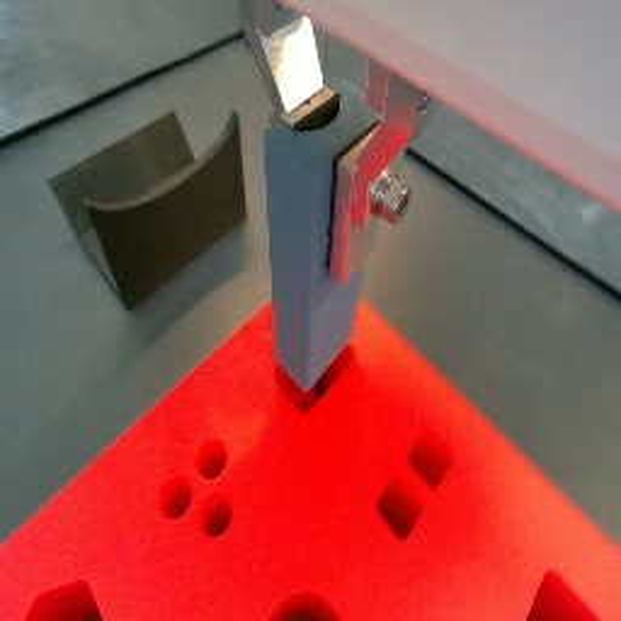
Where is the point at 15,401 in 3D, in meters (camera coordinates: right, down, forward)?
(-0.190, 0.044, 0.248)

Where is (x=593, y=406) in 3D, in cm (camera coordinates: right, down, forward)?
(19.9, 4.8, 25.9)

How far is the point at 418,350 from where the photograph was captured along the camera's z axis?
0.277 meters

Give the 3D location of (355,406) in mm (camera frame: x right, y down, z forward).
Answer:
(27, 36, 198)

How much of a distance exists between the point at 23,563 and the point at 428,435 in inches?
7.37

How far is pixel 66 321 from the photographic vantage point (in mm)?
281

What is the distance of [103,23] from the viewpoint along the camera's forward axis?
0.414 meters

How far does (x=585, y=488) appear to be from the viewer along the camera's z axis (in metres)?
0.231

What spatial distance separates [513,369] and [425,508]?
0.462 ft

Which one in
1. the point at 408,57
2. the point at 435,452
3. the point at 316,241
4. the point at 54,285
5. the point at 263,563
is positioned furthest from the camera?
the point at 54,285

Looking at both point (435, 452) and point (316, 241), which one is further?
point (435, 452)

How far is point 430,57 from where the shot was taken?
69 millimetres

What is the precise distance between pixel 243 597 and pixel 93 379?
6.58 inches

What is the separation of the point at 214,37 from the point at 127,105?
145 millimetres

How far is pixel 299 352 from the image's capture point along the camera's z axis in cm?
17.9

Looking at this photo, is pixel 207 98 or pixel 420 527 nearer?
pixel 420 527

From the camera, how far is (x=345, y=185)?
0.119 meters

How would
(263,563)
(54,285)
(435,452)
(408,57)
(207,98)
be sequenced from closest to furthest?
(408,57) < (263,563) < (435,452) < (54,285) < (207,98)

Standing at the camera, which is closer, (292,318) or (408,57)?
(408,57)

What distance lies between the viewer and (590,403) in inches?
10.20

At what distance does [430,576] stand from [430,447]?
4.9 cm

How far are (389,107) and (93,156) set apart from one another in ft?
0.985

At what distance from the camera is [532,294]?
0.307 metres
